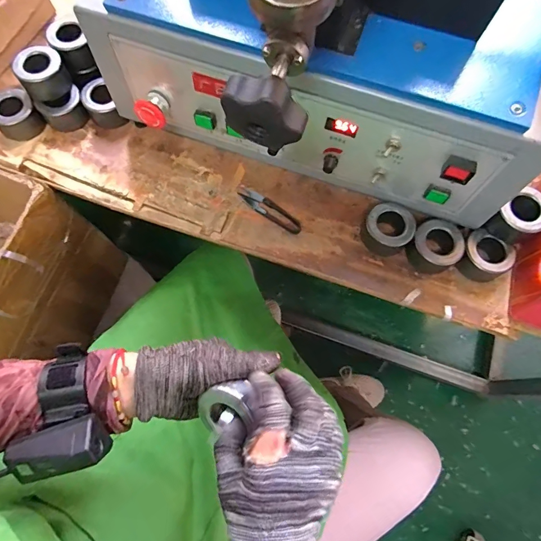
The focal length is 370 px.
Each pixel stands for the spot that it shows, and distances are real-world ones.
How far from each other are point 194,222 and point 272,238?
0.11 meters

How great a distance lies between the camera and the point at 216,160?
0.53m

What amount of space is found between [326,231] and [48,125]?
42.9 centimetres

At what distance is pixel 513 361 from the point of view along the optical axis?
1.10 m

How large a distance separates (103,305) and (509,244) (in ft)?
2.25

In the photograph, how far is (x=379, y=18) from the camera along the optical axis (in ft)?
1.14

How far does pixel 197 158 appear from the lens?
0.54m

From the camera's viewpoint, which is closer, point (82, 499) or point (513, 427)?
point (82, 499)

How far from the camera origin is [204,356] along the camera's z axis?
32.0 cm

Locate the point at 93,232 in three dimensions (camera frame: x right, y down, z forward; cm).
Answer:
(-32.4, -6.9, 68.4)

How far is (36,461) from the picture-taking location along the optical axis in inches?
10.69

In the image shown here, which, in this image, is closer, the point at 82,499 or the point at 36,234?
the point at 82,499

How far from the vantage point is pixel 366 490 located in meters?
0.51

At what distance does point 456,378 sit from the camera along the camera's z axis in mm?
1023

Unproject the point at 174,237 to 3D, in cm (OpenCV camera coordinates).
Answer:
(-26.5, -9.1, 103.5)

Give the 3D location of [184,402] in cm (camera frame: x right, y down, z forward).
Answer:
(-7.5, 11.6, 32.7)

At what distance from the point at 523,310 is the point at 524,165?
18.0cm

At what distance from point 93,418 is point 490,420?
1060 mm

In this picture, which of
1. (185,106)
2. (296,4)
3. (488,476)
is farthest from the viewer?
(488,476)

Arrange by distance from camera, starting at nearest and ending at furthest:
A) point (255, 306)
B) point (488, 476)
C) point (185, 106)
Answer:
point (185, 106) → point (255, 306) → point (488, 476)

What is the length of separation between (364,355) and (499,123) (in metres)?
0.81

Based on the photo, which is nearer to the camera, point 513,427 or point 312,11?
point 312,11

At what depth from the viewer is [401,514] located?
52.0cm
